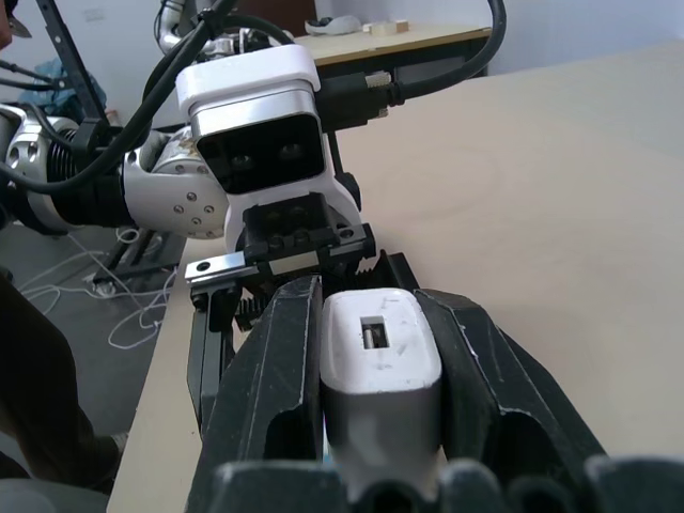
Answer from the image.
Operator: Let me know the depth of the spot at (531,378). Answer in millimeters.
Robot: 64 mm.
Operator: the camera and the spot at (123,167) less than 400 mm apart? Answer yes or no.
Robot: Yes.
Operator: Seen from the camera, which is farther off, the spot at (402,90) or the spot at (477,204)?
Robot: The spot at (477,204).
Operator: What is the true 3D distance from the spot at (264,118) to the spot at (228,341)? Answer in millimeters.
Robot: 73 mm.
